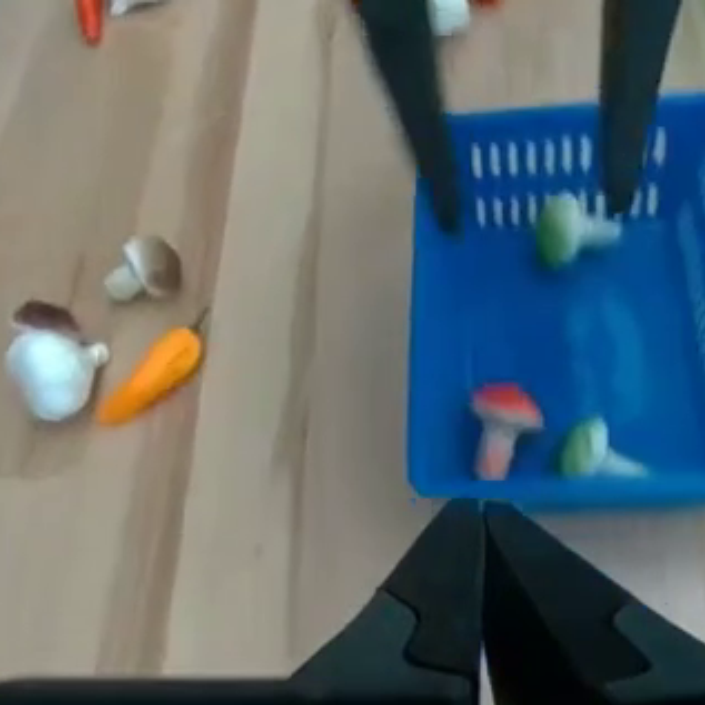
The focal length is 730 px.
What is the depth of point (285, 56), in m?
0.392
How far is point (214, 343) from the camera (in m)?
0.312
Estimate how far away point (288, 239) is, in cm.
33.3
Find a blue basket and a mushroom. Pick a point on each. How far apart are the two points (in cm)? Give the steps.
Blue basket: at (634, 336), depth ≈ 28.2 cm
Mushroom: at (508, 410), depth ≈ 25.0 cm
Gap in the image plane ≈ 6.0 cm
Depth gap = 28.2 - 25.0 = 3.2 cm
Total distance = √(gap in the image plane² + depth gap²) = √(6.0² + 3.2²) = 6.8 cm
